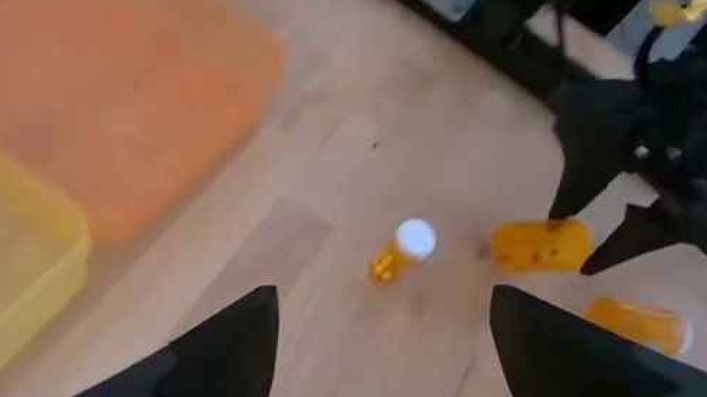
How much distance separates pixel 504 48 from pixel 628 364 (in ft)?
1.63

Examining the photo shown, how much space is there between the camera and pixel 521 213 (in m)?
0.43

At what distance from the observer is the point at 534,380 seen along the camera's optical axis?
85mm

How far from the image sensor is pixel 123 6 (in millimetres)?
395

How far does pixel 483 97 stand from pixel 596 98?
0.728 ft

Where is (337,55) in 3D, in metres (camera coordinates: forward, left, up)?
(0.454, 0.015, 0.136)

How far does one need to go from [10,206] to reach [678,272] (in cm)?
57.2

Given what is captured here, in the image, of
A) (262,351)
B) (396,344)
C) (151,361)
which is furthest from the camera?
(396,344)

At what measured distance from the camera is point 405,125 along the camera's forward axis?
43.8 centimetres

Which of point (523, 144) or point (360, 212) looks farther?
point (523, 144)

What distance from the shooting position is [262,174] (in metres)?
0.36

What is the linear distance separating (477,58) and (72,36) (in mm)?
387

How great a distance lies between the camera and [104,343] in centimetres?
27.3

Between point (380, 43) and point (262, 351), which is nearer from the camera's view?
point (262, 351)

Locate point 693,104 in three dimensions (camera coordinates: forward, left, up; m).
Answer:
(0.276, -0.198, 0.055)

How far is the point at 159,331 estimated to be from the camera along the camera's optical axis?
286 millimetres

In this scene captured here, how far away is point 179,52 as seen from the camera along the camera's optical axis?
39.5 cm

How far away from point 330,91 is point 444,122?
114 millimetres

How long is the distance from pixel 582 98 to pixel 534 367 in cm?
24.0

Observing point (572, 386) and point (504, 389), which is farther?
point (504, 389)

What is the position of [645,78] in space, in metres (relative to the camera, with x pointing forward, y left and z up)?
(0.294, -0.180, 0.074)

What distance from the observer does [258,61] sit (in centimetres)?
36.4

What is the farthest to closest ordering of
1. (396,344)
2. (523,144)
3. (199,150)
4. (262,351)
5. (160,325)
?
(523,144)
(199,150)
(396,344)
(160,325)
(262,351)
